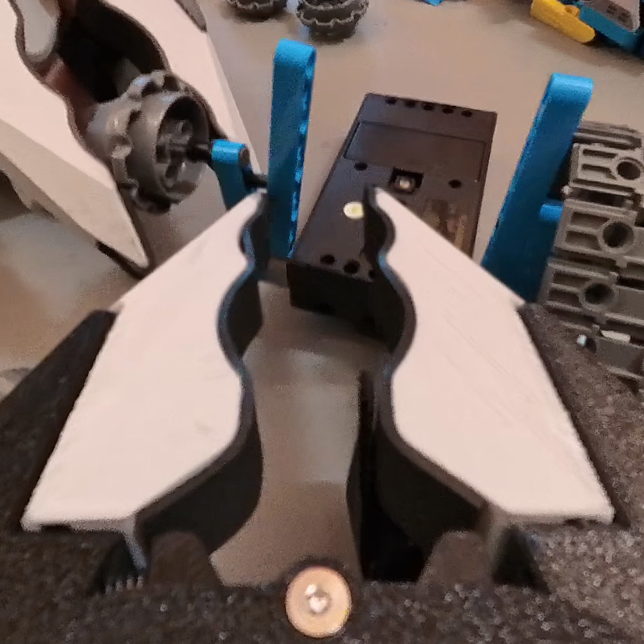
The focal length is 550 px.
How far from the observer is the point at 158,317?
0.09 metres

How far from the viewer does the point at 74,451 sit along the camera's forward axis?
0.07 m

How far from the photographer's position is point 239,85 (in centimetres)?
27.1

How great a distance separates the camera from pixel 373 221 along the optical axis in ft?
0.40

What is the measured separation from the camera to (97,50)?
0.18m

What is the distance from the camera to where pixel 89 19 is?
0.17m

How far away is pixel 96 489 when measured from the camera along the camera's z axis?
6.9cm

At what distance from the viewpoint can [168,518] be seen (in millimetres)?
68

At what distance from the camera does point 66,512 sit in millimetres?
67
